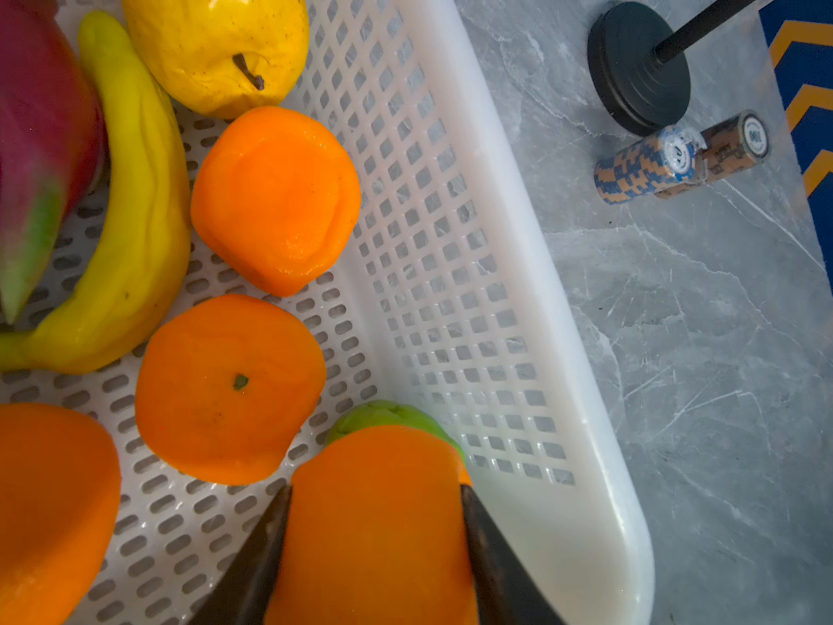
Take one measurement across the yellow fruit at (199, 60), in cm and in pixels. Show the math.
Actual size ≈ 6.5 cm
Endpoints: (142, 60), (306, 60)
Size in the image = 306 - 142 = 164 px
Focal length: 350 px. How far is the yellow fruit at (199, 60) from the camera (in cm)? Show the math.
Distance = focal length * actual size / size in the image = 350 * 6.5 / 164 = 13.9 cm
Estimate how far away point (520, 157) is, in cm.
27.0
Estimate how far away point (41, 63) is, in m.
0.118
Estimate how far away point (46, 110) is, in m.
0.117
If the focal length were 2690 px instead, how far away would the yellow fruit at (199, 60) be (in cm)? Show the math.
Distance = focal length * actual size / size in the image = 2690 * 6.5 / 164 = 106.6 cm
